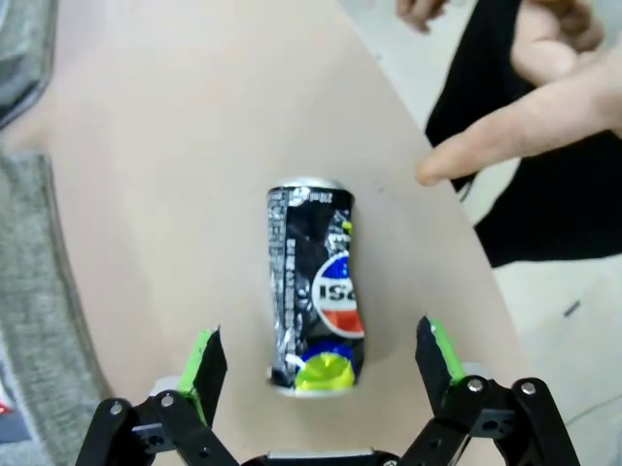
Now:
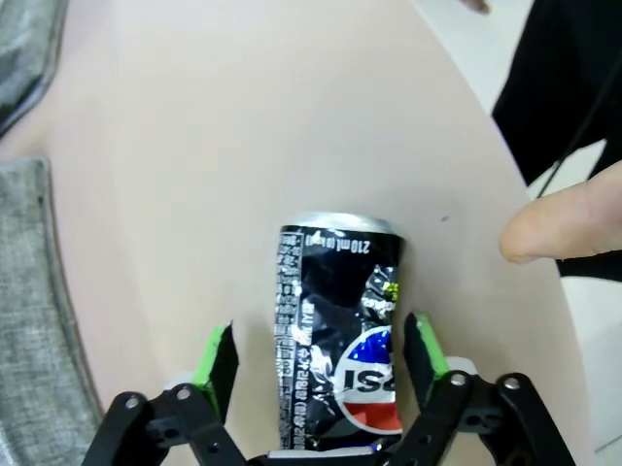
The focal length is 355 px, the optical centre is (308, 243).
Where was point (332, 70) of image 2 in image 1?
[297, 85]
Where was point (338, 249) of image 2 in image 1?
[311, 200]
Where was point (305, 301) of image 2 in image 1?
[289, 237]
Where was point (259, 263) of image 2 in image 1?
[243, 229]
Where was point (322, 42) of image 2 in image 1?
[289, 63]
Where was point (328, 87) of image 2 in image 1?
[293, 98]
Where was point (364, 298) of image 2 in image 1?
[329, 233]
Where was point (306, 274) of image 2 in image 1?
[290, 218]
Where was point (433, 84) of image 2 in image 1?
[373, 96]
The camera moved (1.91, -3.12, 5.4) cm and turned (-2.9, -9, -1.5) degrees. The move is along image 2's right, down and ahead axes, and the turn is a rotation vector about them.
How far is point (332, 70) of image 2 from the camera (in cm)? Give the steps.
Match in image 1: (297, 85)
Lens distortion: too large to triangulate
Depth by eye ≈ 18.0 cm
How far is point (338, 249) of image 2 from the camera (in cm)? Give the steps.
Match in image 1: (311, 200)
Lens distortion: small
With the camera's turn undone = (311, 200) rotated by (2.9, 9, 1.5) degrees = (369, 182)
Parallax in y = 182 − 249 = -67 px
Pixels from centre = 182 − 243 = -61 px
Depth = (focal length × move down − pixels from centre × move ahead) / parallax = (355 × (-3.12) − (-61) × 5.4) / (-67) = (-1107.6 − (-329.4)) / (-67) = -778.2 / (-67) = 11.6 cm
